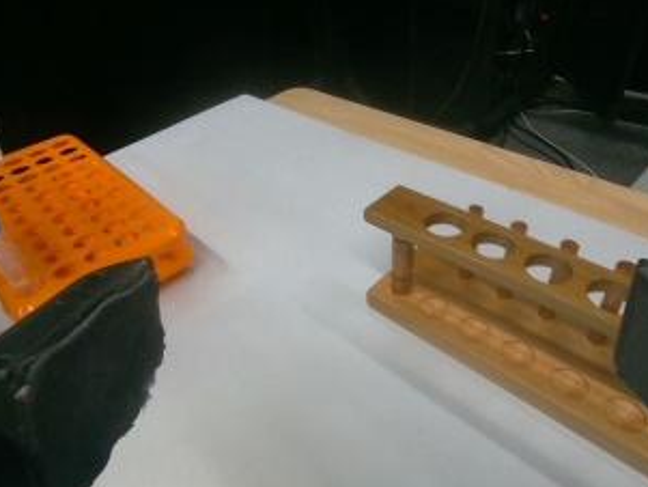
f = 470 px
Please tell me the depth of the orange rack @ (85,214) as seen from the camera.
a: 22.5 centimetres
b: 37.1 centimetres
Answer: b
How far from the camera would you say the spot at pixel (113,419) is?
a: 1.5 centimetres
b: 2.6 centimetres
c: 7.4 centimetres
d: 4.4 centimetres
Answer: c
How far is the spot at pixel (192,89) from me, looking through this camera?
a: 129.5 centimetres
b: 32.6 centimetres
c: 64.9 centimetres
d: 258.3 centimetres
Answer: a
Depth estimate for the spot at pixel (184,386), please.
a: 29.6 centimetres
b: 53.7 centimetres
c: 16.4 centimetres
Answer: a
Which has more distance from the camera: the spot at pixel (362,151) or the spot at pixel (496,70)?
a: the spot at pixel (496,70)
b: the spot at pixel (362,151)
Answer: a
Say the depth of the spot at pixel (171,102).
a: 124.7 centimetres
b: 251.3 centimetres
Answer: a
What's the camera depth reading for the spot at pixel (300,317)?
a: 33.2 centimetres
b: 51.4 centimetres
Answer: a
